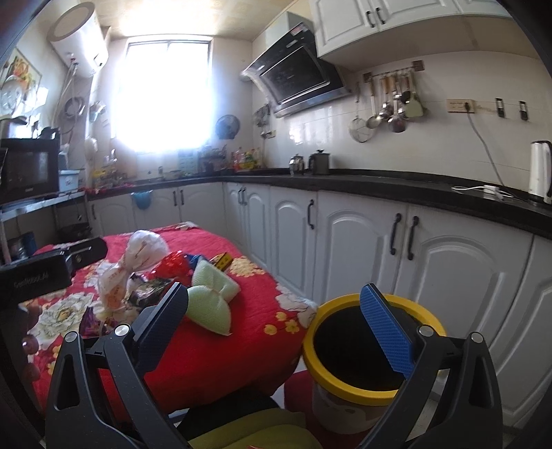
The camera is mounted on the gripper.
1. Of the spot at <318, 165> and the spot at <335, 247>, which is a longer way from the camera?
It's the spot at <318, 165>.
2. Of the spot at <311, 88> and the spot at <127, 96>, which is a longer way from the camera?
It's the spot at <127, 96>.
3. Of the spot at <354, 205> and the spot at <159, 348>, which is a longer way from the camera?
It's the spot at <354, 205>.
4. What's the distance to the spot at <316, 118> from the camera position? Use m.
It's about 1.49 m away.
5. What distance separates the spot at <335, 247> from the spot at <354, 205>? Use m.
The distance is about 0.20 m.
